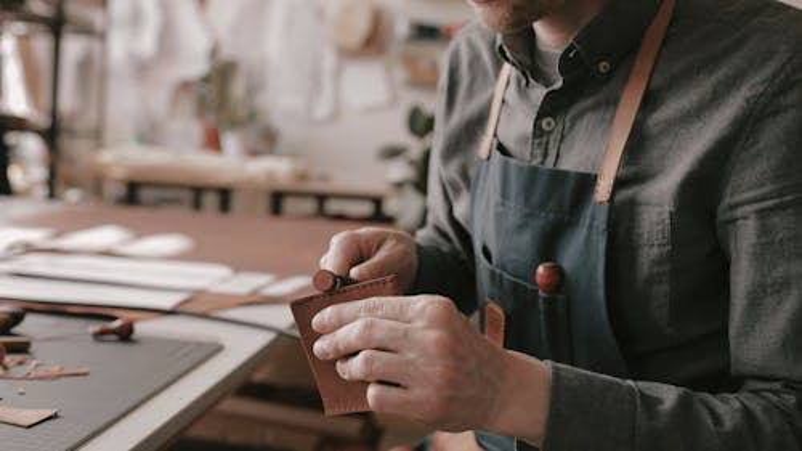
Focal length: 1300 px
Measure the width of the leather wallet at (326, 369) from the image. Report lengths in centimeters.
7.9
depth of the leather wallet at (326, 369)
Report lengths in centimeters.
97.4
